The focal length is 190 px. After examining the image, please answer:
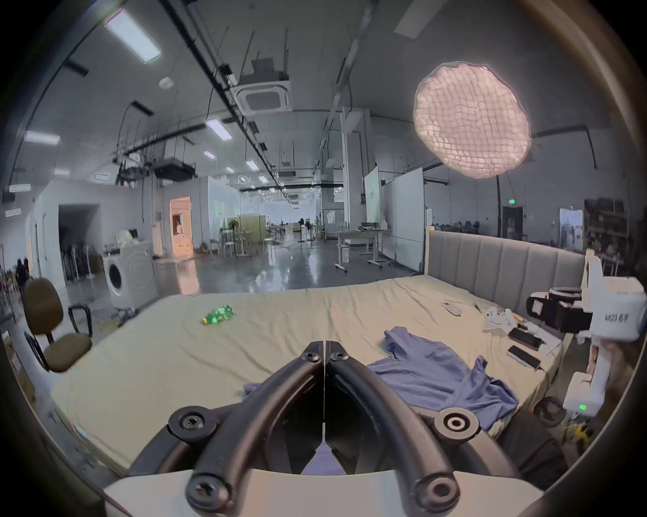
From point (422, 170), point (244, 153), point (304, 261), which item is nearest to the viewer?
point (422, 170)

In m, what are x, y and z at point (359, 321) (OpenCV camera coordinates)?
(0.158, 0.272, 0.803)

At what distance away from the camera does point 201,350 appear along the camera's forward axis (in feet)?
1.839

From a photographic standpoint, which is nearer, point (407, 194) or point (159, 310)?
point (159, 310)

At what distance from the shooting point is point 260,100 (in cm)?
257.5

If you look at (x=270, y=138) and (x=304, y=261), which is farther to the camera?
(x=270, y=138)

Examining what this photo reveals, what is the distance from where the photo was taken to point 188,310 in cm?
89.2

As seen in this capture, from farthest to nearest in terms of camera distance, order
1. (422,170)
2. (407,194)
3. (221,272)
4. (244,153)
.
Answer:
1. (244,153)
2. (221,272)
3. (407,194)
4. (422,170)

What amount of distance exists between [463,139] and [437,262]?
918 mm

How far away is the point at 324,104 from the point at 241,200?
4.926 metres

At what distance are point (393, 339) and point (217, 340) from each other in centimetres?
66.6

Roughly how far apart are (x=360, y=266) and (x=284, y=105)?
3592mm

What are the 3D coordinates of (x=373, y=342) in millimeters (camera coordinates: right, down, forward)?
(182, 303, 644)

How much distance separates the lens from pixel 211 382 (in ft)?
1.385

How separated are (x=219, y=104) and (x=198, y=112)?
1.023 m

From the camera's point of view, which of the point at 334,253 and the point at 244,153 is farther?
the point at 244,153

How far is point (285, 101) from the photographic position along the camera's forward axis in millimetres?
2749

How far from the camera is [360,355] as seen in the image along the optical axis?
0.576 m

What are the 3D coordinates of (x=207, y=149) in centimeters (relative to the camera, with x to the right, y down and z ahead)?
(-475.8, -448.5, 605.4)

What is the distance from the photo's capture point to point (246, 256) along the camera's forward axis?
18.041 feet

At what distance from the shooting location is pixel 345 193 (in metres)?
6.364

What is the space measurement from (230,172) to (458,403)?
891.4 cm

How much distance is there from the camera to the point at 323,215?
7.739 meters
